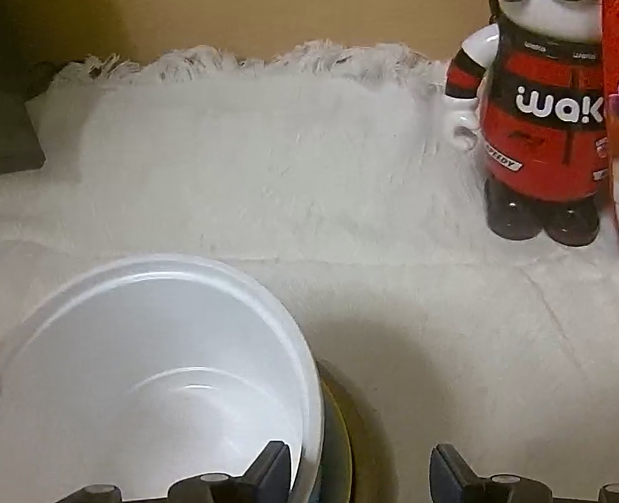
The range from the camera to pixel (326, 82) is forty-two centimetres.
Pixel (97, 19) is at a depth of forty-four centimetres.
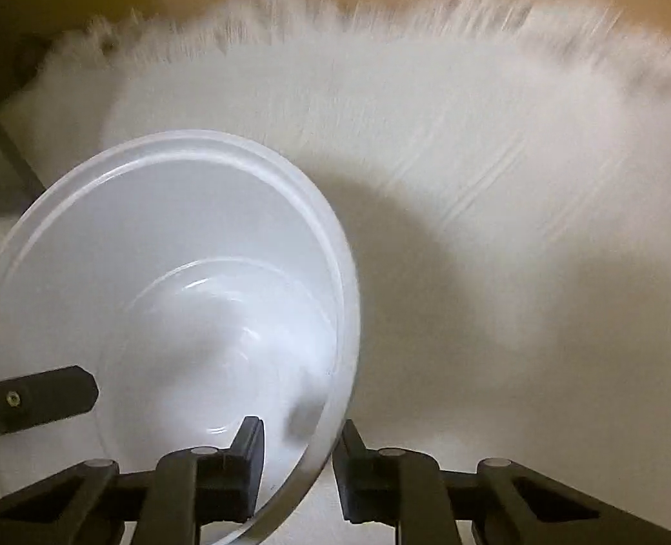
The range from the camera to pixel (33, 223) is fourteen centimetres.
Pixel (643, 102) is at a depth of twenty-three centimetres.
